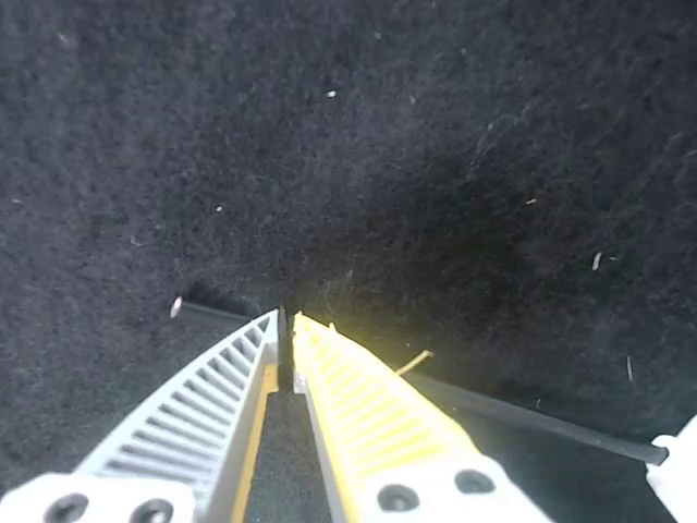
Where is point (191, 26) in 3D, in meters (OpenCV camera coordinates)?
(-0.025, -0.040, 0.087)

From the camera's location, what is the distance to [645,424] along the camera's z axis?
0.129 meters

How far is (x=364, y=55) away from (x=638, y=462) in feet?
0.421

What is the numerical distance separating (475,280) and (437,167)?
2.8 centimetres

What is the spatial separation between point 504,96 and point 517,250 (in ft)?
0.107

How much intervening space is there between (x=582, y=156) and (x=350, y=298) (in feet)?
0.182

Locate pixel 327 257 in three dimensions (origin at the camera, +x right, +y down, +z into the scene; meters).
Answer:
(-0.002, 0.001, 0.106)

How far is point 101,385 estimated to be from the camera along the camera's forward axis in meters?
0.120

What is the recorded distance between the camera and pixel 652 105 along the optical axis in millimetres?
95

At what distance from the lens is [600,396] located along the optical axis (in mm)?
125

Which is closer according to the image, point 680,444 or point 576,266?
point 576,266

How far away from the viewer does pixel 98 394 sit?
0.121 meters

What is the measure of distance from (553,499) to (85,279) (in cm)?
13.5

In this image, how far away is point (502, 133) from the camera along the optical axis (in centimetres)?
9.6

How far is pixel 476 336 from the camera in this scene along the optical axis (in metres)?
0.116

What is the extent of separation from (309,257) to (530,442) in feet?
0.256

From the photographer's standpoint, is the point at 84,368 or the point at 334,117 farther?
the point at 84,368

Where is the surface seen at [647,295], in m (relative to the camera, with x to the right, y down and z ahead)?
(0.071, 0.009, 0.113)

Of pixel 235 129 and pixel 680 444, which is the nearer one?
pixel 235 129

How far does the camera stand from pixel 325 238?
4.11 inches

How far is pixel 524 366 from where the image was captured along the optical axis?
0.120 meters
